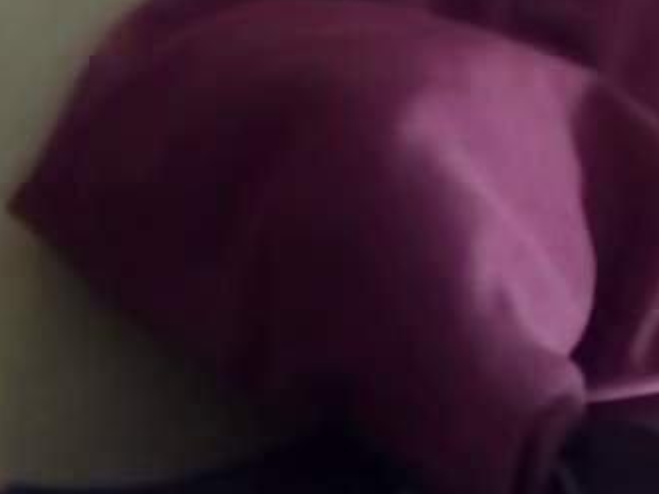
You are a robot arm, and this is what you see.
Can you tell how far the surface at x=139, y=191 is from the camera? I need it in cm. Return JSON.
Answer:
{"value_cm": 10.0}
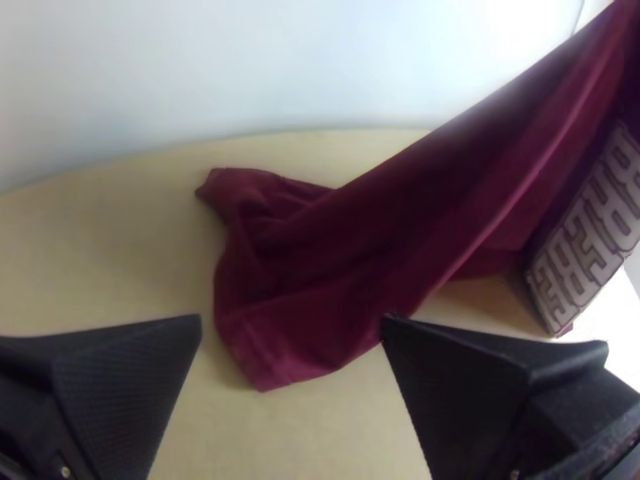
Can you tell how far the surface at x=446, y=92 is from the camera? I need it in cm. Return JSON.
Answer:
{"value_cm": 60.6}
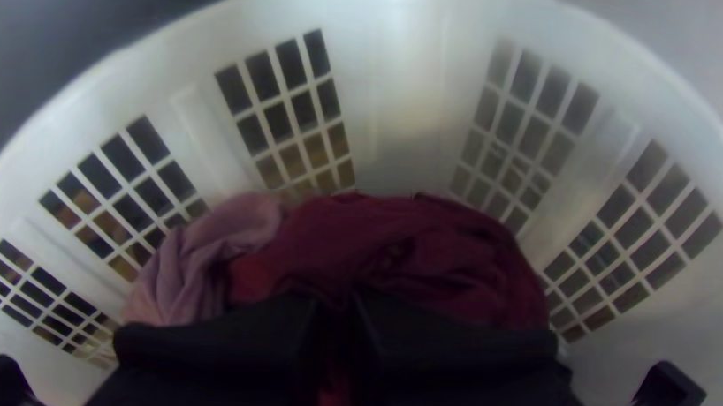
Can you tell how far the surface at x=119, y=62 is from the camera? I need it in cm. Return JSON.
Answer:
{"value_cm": 12.4}
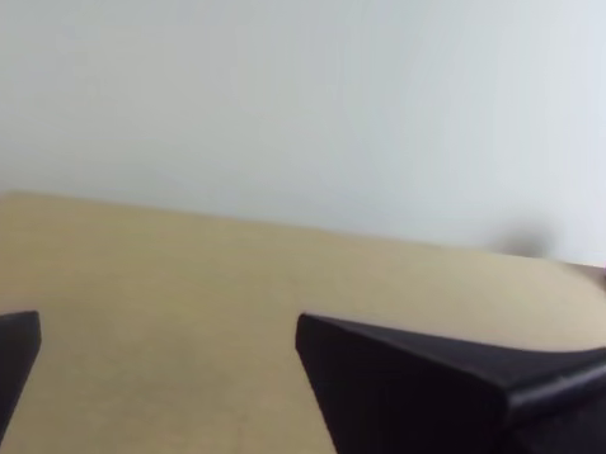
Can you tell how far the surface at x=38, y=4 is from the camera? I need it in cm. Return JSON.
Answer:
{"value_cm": 49.2}
